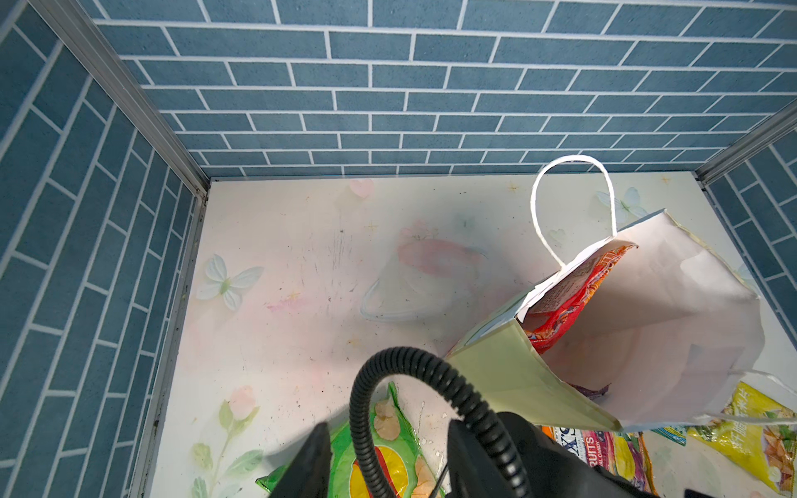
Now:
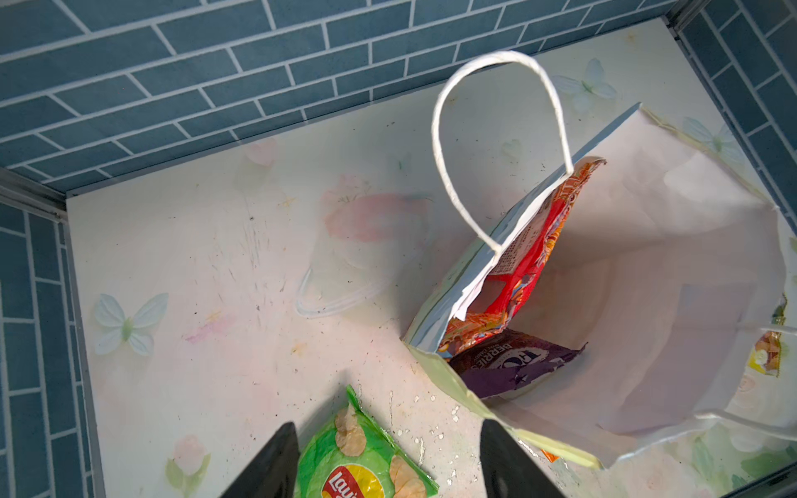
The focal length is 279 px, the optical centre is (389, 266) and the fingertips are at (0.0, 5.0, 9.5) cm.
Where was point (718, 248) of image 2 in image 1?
[719, 322]
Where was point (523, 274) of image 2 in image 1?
[568, 306]
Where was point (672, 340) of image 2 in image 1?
[681, 382]
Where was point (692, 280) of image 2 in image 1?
[698, 342]
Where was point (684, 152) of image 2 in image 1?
[695, 248]
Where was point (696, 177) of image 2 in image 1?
[703, 267]
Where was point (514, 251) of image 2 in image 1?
[558, 297]
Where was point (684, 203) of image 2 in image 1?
[694, 286]
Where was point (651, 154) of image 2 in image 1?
[671, 246]
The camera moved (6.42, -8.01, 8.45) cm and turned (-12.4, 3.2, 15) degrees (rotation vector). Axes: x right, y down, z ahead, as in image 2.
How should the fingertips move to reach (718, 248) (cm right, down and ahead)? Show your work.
In image 1: (719, 322)
Lens distortion: small, but non-square pixels can throw off triangulation
Estimated depth ~ 20.1 cm
Right of the camera = (x - centre x) * depth / focal length = (718 - 389) * 20.1 / 279 = 23.7 cm
Down from the camera = (y - centre y) * depth / focal length = (248 - 266) * 20.1 / 279 = -1.3 cm
From the fingertips = (right, down, depth) - fingertips = (23.7, -1.3, 20.1) - (0.0, 5.0, 9.5) = (23.7, -6.3, 10.6) cm
Would closing now pinch that exact spot? no
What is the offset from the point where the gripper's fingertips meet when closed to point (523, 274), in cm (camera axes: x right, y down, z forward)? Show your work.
In image 1: (568, 306)
Lens distortion: small
Corrected for the turn = (568, 306) rotated by (12.4, -3.2, -15) degrees = (545, 201)
Shift in y = 201 - 274 = -73 px
Pixels from centre = 201 - 266 = -65 px
Depth = (focal length * move down - pixels from centre * move ahead) / shift = (279 * (-8.01) - (-65) * 8.45) / (-73) = (-2234.79 - (-549.25)) / (-73) = -1685.54 / (-73) = 23.1 cm
Right of the camera = (x - centre x) * depth / focal length = (523 - 389) * 23.1 / 279 = 11.1 cm
Down from the camera = (y - centre y) * depth / focal length = (274 - 266) * 23.1 / 279 = 0.7 cm
From the fingertips = (right, down, depth) - fingertips = (11.1, 0.7, 23.1) - (0.0, 5.0, 9.5) = (11.1, -4.3, 13.6) cm
Would closing now pinch that exact spot? no
